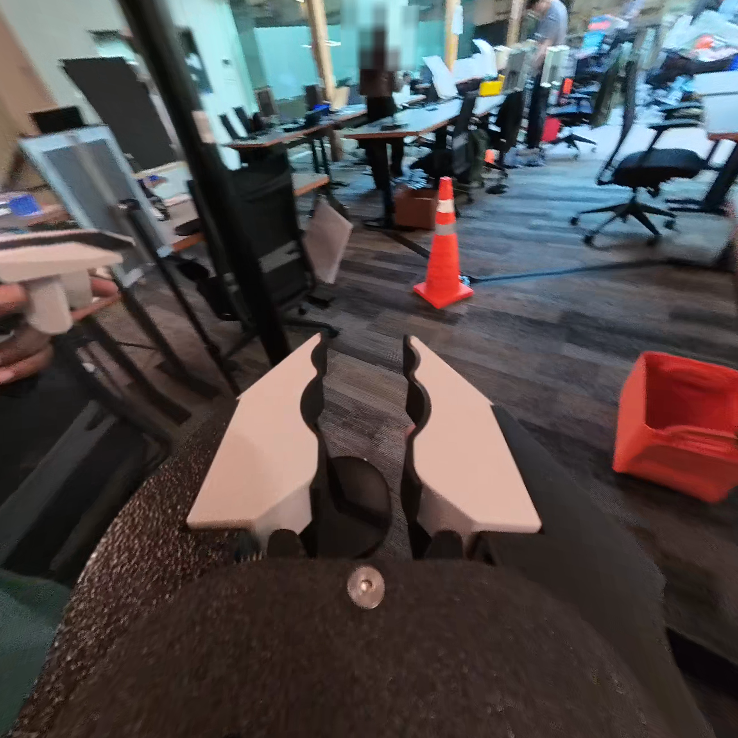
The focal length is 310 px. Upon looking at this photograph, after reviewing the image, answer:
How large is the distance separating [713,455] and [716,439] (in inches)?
1.87

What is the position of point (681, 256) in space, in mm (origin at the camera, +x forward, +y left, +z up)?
(2117, -2100, 762)

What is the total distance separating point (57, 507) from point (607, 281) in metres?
2.739

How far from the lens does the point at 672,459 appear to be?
98.6 centimetres

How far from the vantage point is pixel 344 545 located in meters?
1.033

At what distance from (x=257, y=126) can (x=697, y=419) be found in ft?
19.987

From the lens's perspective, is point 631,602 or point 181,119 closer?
point 631,602

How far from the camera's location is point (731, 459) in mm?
891

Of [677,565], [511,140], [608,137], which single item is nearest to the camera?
[677,565]

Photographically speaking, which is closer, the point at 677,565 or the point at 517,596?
the point at 517,596

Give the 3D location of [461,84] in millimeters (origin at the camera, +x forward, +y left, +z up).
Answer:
(4076, -1200, 3716)

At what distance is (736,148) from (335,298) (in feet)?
10.012

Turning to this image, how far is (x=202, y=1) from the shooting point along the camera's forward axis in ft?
15.891

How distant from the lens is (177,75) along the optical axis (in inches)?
13.42

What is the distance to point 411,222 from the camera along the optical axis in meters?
2.989

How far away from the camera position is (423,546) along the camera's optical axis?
106.0cm

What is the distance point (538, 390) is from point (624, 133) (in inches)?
76.65

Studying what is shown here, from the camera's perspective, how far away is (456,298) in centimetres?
204.7

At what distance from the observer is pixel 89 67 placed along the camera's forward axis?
4.524 feet

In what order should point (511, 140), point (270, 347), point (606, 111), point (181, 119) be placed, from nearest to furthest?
point (181, 119) → point (270, 347) → point (511, 140) → point (606, 111)

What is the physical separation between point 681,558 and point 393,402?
3.573 ft

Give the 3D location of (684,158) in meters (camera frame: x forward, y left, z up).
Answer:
(2.058, -2.066, 1.383)
